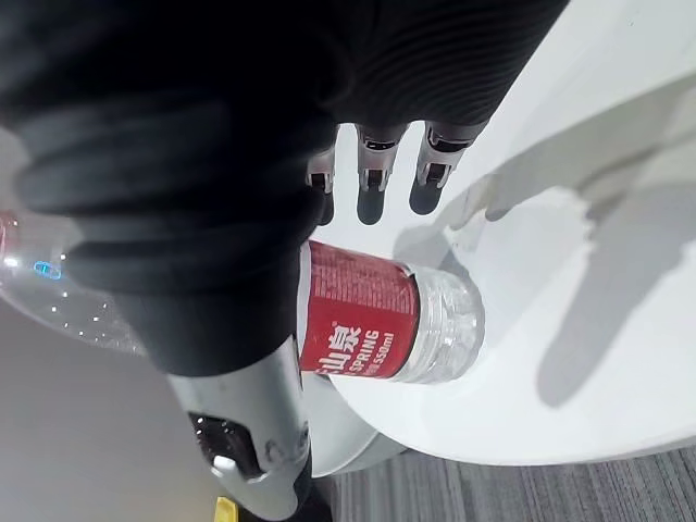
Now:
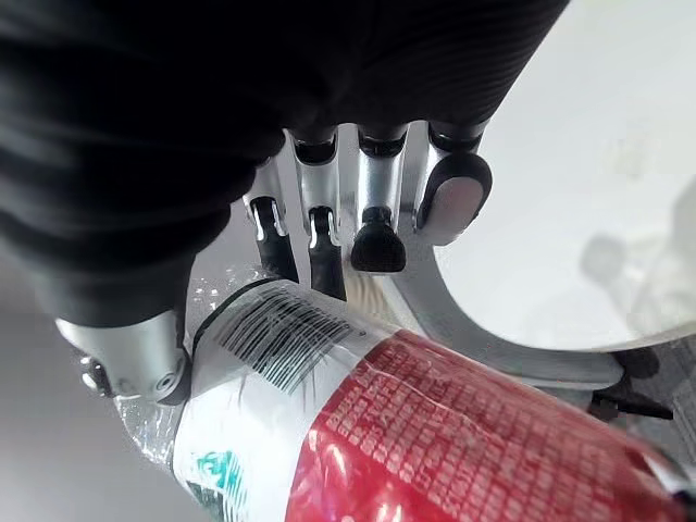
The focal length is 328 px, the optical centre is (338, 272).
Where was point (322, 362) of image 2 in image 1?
moved
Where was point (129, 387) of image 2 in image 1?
moved
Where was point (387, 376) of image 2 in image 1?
moved
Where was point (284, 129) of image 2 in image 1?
on the gripper
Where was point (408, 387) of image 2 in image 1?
moved
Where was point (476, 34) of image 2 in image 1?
on the gripper
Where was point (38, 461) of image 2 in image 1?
out of view
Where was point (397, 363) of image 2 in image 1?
moved
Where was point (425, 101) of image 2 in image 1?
on the gripper
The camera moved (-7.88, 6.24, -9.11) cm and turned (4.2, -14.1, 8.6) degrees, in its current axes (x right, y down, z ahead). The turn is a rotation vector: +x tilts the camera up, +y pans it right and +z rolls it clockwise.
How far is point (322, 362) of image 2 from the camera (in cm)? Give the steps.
Match in image 1: it moved, so can't triangulate
Depth by eye ≈ 8.4 cm
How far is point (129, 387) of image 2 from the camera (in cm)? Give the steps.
Match in image 1: it moved, so can't triangulate
Depth by eye ≈ 7.9 cm
